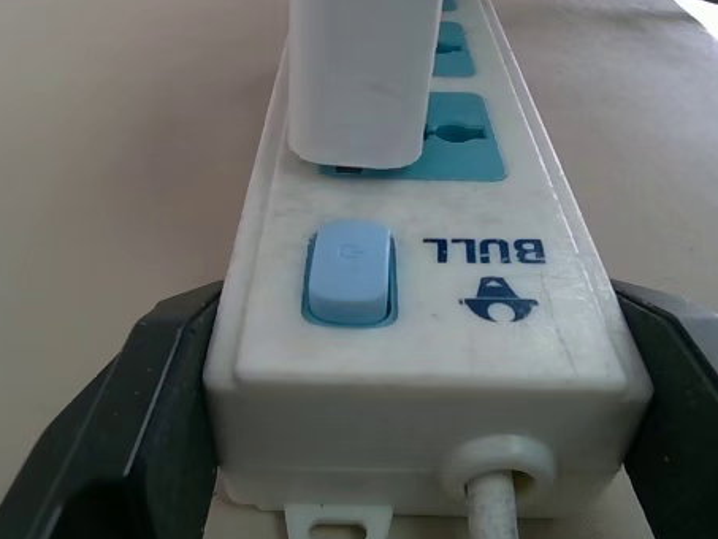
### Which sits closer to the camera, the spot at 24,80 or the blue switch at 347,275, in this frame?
It looks like the blue switch at 347,275 is nearer.

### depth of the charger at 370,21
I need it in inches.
The camera is 3.5 in from the charger at 370,21.

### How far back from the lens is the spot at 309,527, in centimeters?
It's about 9.5 cm away.

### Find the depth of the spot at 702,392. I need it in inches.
The depth is 2.8 in.

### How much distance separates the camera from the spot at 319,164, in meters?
I'd say 0.111 m.

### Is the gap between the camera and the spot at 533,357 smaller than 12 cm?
Yes.

